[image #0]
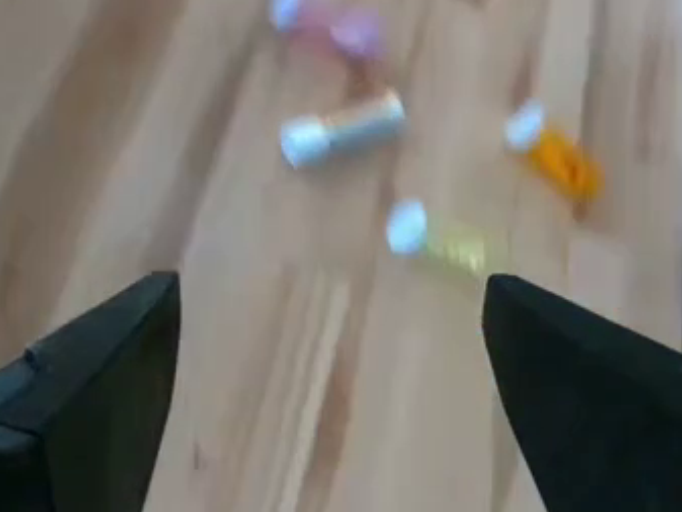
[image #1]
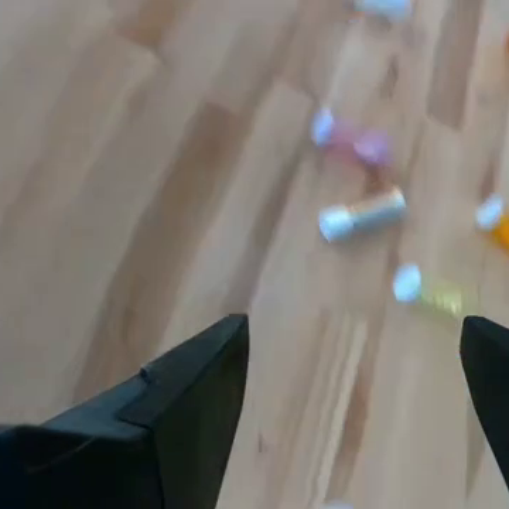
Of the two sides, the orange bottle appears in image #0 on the right.
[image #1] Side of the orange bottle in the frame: right.
